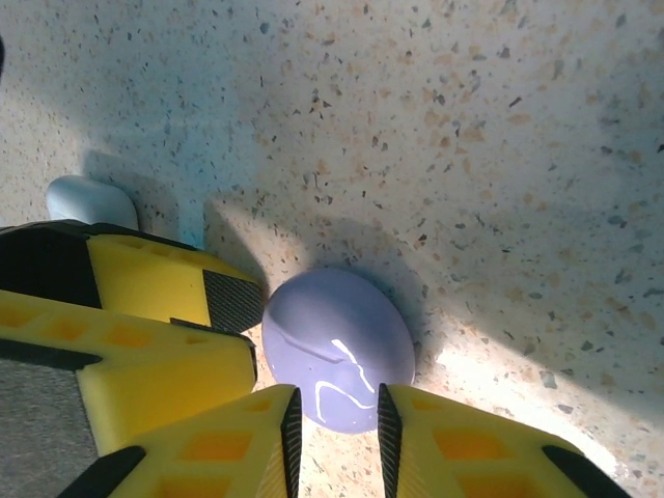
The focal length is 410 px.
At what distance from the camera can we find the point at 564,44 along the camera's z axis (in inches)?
3.04

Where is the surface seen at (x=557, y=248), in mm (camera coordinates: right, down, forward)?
(48, -1, 87)

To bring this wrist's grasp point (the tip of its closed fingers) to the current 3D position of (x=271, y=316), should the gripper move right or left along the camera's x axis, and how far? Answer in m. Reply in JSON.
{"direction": "left", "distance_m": 0.020}

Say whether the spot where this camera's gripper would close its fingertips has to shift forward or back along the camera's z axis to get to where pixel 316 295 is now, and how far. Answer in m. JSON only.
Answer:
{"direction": "forward", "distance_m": 0.018}

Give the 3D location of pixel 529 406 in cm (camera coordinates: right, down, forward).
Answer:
(4.9, 3.8, 10.0)

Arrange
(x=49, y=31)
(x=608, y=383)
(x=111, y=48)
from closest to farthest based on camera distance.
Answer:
(x=608, y=383), (x=111, y=48), (x=49, y=31)

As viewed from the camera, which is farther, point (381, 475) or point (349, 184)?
point (381, 475)

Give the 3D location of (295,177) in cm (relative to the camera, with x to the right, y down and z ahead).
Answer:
(-1.2, -2.3, 12.6)

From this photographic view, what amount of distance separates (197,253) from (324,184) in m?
0.06

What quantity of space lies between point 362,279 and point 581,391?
59mm

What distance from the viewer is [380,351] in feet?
0.34

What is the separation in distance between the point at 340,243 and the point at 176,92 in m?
0.09

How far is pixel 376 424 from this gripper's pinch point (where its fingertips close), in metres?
0.02

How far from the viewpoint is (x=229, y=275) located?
14.4 cm

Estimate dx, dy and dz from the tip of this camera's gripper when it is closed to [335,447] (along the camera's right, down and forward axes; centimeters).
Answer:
(-0.1, 3.7, 5.5)

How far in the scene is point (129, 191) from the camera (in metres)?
0.19

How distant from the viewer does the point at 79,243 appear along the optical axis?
12.8cm

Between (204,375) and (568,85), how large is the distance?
99mm

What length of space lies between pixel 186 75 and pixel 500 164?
0.374ft

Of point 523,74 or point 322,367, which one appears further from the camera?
point 322,367

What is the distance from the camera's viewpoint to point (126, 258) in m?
0.13

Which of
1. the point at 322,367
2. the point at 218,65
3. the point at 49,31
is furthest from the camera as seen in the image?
the point at 49,31

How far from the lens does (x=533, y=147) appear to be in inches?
3.34

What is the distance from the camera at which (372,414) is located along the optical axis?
10.8 cm

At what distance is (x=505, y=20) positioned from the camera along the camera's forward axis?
82mm

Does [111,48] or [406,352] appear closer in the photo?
[406,352]

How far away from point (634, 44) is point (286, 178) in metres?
0.09
